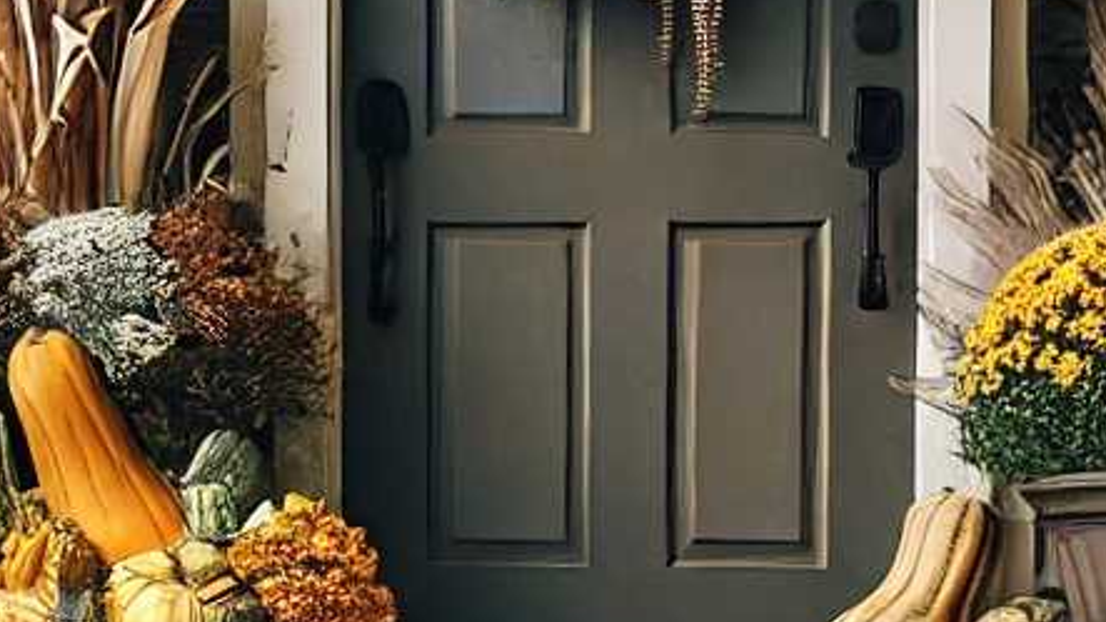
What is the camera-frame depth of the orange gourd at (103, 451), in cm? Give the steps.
Edge pixels: (24, 334), (166, 554)
Physical size across the view: about 35.9 cm
Size in pixels = sqrt((166 - 24)^2 + (554 - 334)^2) = 262 px
Focal length: about 3330 px
Depth = focal length * physical size / size in pixels = 3330 * 35.9 / 262 = 456.3 cm
